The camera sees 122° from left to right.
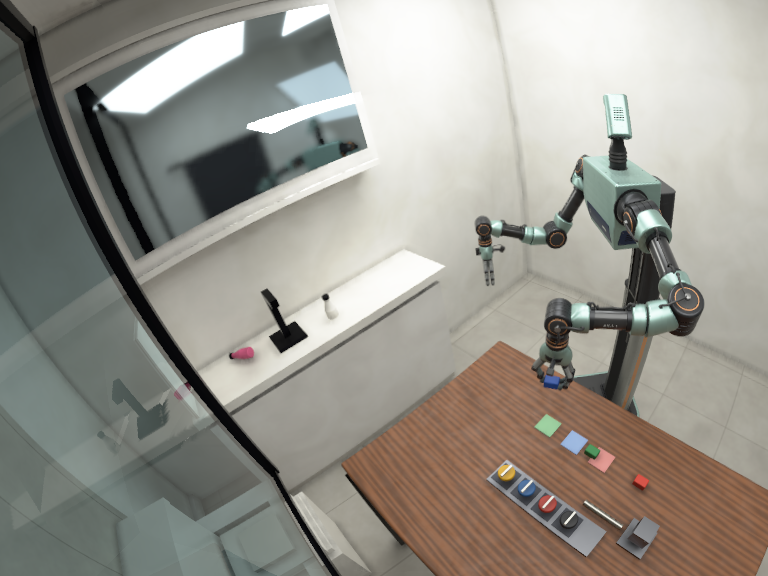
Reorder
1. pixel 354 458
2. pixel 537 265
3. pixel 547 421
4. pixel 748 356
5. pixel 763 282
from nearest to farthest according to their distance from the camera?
pixel 547 421 < pixel 354 458 < pixel 763 282 < pixel 748 356 < pixel 537 265

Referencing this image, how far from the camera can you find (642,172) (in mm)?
912

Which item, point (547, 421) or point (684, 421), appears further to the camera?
point (684, 421)

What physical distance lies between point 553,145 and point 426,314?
5.084ft

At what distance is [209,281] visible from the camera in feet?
5.252

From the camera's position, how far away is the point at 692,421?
4.908 feet

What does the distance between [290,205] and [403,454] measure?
4.114 feet

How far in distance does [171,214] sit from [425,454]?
1323mm

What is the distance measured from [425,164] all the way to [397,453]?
5.409 feet

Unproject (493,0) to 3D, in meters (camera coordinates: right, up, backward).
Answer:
(0.774, 2.032, -1.906)

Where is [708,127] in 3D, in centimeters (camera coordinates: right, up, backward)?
(178.5, 88.3, -127.4)

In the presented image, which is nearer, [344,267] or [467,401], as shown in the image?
[467,401]

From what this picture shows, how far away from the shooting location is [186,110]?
1.167 m

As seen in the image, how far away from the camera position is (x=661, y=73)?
1.345 meters

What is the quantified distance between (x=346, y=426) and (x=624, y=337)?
1533mm

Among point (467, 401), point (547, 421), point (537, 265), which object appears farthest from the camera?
point (537, 265)

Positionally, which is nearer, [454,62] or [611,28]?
[611,28]

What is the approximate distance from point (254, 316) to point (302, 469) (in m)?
0.929

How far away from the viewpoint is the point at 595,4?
4.588ft

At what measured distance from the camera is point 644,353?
127.1 cm

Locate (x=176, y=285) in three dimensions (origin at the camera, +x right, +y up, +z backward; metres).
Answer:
(-0.975, 0.012, -1.508)

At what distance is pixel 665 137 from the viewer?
1541mm

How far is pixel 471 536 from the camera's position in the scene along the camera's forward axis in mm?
816
